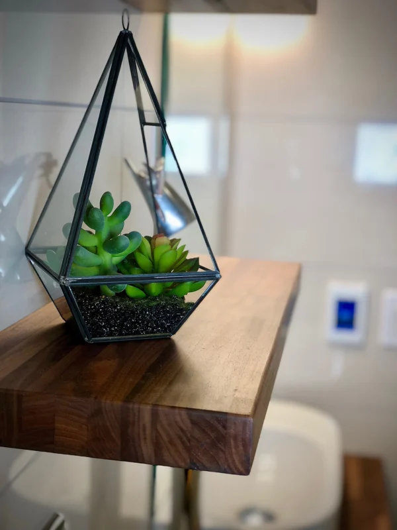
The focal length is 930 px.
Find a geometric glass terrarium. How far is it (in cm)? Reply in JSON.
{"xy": [122, 218], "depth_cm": 74.8}
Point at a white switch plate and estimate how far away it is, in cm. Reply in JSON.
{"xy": [347, 313], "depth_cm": 146.3}
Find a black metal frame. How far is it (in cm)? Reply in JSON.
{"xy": [87, 187], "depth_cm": 72.1}
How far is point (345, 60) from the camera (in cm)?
140.3
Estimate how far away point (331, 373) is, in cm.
149.3
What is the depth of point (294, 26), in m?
1.414
